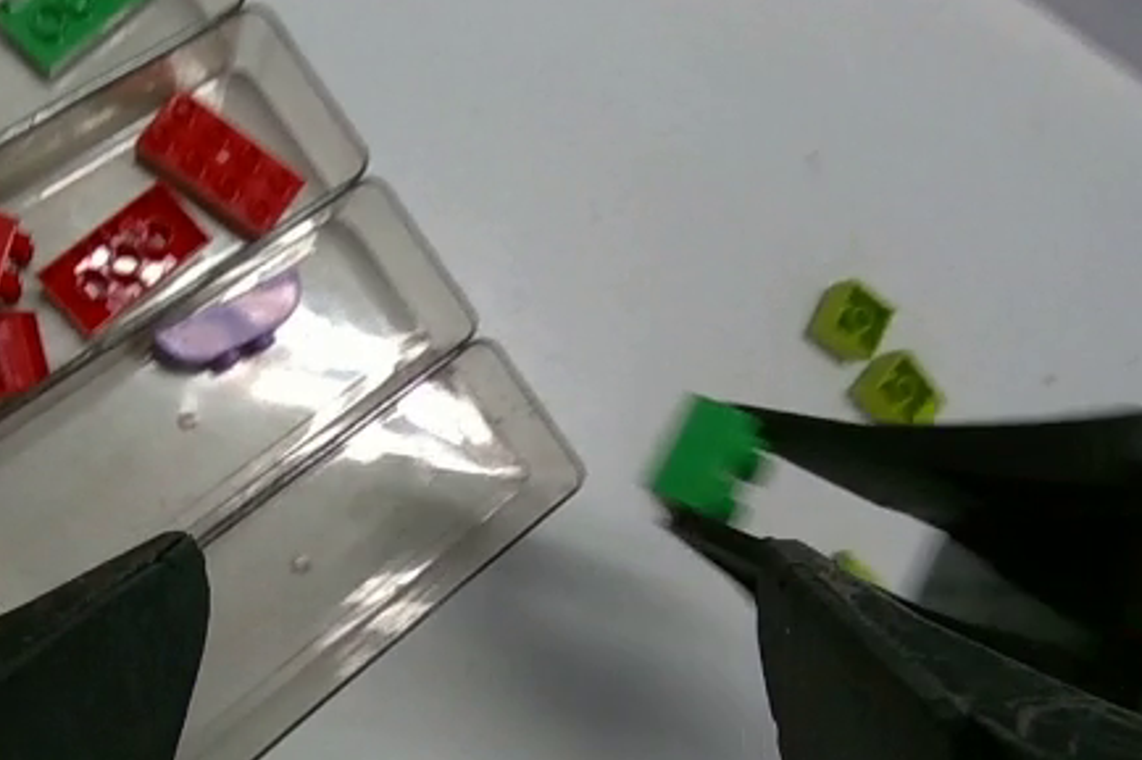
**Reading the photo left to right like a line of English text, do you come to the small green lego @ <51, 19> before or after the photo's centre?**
before

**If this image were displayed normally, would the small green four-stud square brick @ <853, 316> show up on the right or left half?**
right

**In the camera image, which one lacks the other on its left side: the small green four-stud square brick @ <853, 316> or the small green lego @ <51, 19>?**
the small green lego

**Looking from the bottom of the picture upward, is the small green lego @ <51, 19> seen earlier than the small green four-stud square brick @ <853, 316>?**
no

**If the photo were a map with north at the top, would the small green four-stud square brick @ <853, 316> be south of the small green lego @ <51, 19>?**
yes

